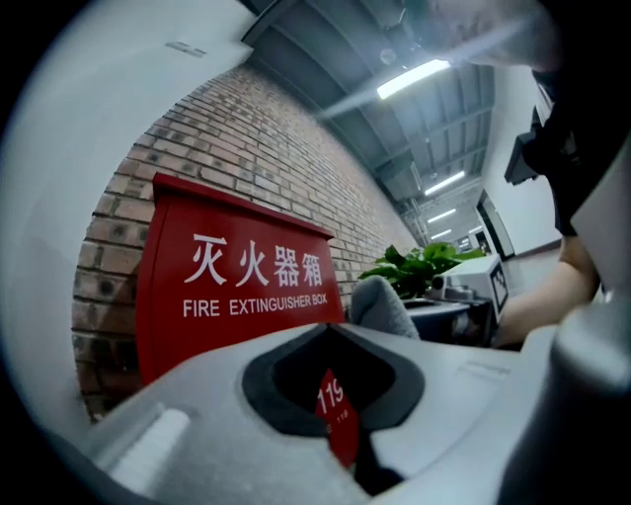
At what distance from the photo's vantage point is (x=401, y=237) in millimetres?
2620

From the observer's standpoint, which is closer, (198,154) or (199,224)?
(199,224)

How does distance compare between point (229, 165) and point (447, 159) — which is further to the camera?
point (447, 159)

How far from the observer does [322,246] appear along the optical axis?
13.39 inches

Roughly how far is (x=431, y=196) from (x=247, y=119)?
4.717 m

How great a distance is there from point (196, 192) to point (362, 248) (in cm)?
99.5

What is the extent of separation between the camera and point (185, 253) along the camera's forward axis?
142 mm

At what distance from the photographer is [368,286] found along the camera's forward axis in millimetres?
118

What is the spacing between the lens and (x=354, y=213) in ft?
3.757

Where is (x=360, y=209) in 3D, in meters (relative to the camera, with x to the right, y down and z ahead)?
(0.421, -0.405, 1.316)

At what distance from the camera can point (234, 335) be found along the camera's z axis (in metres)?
0.152

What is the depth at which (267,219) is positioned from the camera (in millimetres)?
248

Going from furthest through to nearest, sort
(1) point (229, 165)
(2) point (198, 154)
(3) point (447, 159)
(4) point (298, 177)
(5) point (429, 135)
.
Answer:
(3) point (447, 159), (5) point (429, 135), (4) point (298, 177), (1) point (229, 165), (2) point (198, 154)

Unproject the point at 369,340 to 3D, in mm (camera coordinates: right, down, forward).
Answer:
(31, 52, 77)

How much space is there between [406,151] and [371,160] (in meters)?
0.735

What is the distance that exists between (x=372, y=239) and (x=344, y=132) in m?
1.991

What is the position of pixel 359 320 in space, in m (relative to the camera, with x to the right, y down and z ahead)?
(0.037, 0.058, 0.117)

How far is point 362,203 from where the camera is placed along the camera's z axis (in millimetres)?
1427

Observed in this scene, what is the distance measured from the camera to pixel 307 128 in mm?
1135

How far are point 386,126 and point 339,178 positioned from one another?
6.274ft

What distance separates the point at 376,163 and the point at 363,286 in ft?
10.967

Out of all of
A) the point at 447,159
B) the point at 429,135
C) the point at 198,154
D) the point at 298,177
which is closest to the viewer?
the point at 198,154

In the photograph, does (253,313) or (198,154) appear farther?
(198,154)
